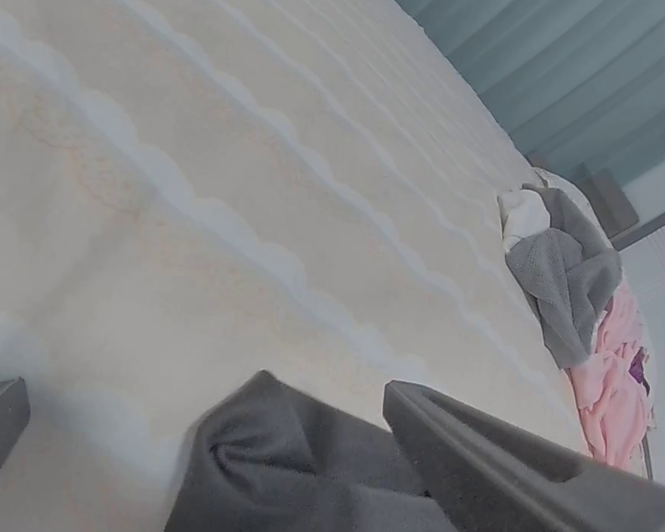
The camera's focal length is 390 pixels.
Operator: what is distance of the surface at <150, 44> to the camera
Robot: 13.9 cm
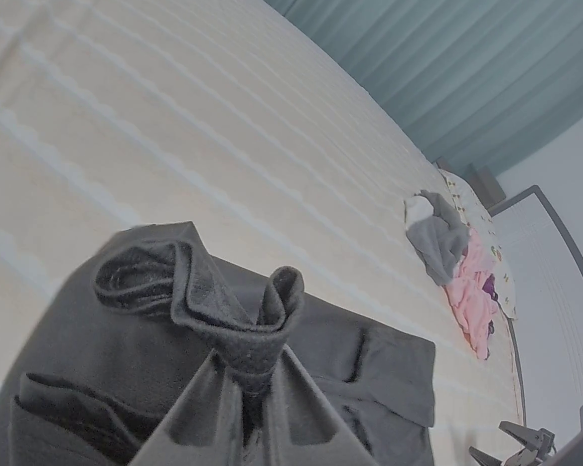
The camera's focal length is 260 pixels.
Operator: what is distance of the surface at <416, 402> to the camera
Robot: 28.7 cm
